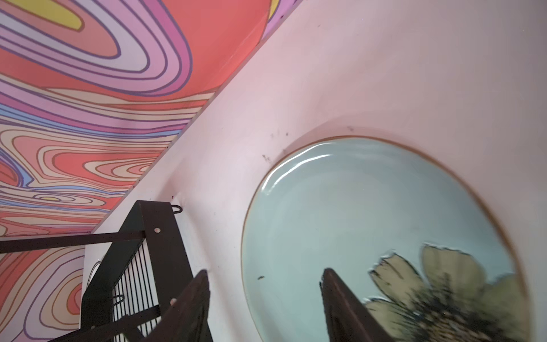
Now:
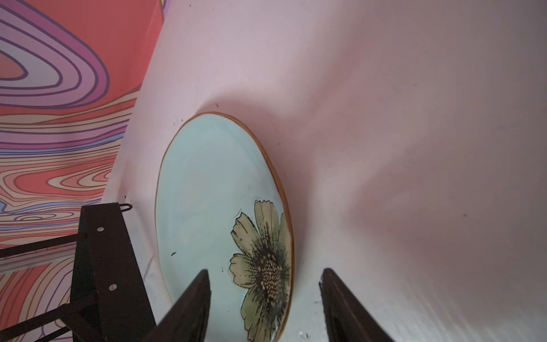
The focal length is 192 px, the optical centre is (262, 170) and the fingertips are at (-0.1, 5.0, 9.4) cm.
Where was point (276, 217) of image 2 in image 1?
[477, 272]
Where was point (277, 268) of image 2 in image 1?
[472, 333]
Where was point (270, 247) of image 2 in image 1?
[451, 304]
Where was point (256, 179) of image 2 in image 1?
[434, 221]
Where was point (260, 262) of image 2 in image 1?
[426, 318]
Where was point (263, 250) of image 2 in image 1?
[433, 305]
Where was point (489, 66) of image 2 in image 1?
out of view
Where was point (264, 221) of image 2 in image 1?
[441, 271]
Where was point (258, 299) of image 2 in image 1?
out of view
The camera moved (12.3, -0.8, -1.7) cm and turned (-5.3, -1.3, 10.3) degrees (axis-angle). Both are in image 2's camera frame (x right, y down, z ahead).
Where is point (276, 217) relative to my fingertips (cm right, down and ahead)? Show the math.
Same point in image 1: (477, 272)
Lens distortion: small
Without the rotation = (477, 272) rotated by (5.3, 1.3, -10.3) degrees = (493, 213)
Parallax in x = 493 - 276 = 217 px
Pixels from centre = 493 - 262 = 231 px
Depth = (focal length · move right - pixels from centre · move ahead) / parallax = (192 · 12.3 - 231 · (-1.7)) / 217 = (2361.6 - (-392.7)) / 217 = 2754.3 / 217 = 12.7 cm
Right of the camera ≈ 0.9 cm
Down from the camera ≈ 2.9 cm
Offset = (right, down, depth) - fingertips = (0.9, 2.9, 12.7) - (-0.1, 5.0, 9.4) = (1.0, -2.1, 3.3) cm
Would closing now pinch that exact spot? no
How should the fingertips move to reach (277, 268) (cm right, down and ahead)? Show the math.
Same point in image 1: (472, 333)
Lens distortion: small
Without the rotation = (472, 333) rotated by (5.3, 1.3, -10.3) degrees = (492, 271)
Parallax in x = 492 - 277 = 215 px
Pixels from centre = 492 - 262 = 230 px
Depth = (focal length · move right - pixels from centre · move ahead) / parallax = (192 · 12.3 - 230 · (-1.7)) / 215 = (2361.6 - (-391)) / 215 = 2752.6 / 215 = 12.8 cm
Right of the camera ≈ 1.1 cm
Down from the camera ≈ 6.1 cm
Offset = (right, down, depth) - fingertips = (1.1, 6.1, 12.8) - (-0.1, 5.0, 9.4) = (1.2, 1.1, 3.4) cm
Would closing now pinch that exact spot? no
